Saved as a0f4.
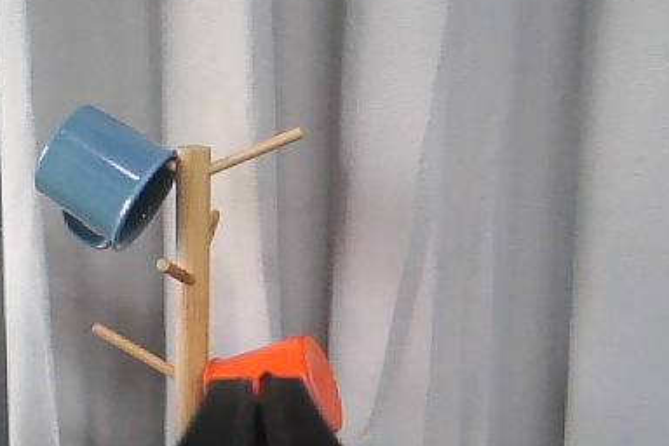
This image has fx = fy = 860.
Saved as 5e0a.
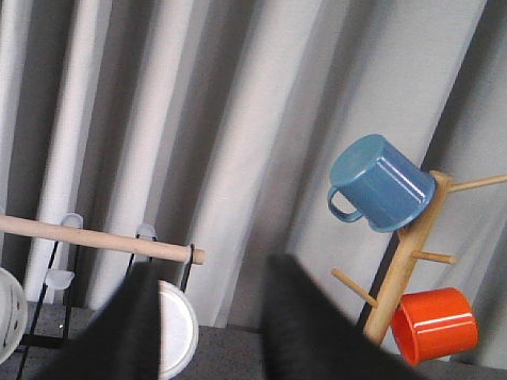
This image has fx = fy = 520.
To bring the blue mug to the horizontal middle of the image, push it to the left.
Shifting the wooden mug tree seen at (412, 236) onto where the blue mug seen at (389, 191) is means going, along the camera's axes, 3.2 cm to the left, 4.7 cm up and 3.1 cm back.
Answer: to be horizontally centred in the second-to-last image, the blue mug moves right.
